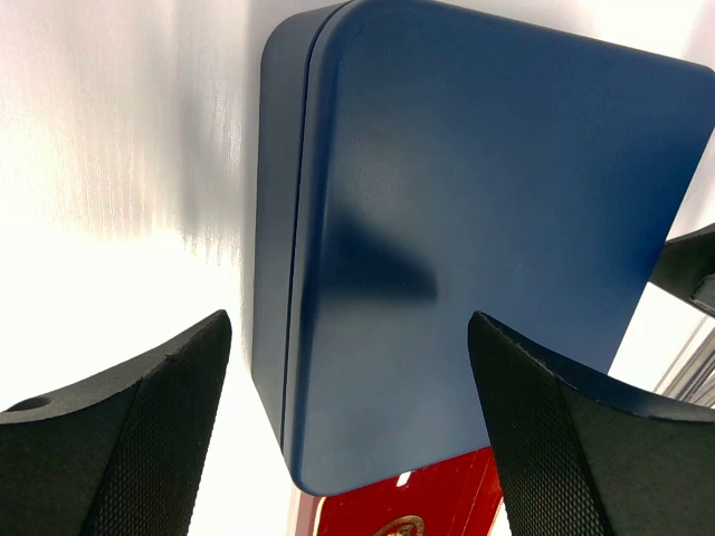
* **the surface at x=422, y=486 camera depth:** 32.4 cm
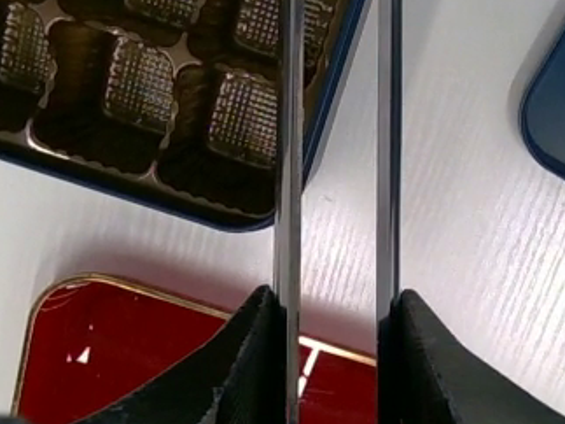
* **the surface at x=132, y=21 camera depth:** 24.6 cm
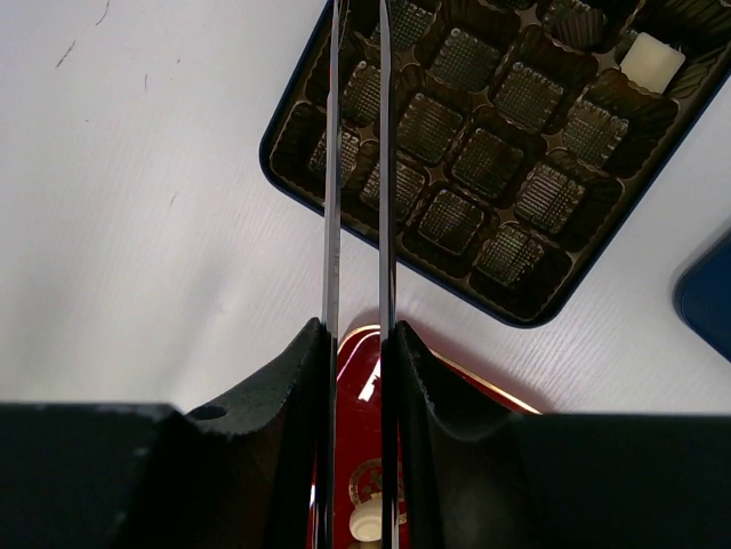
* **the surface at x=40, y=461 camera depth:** 3.1 cm
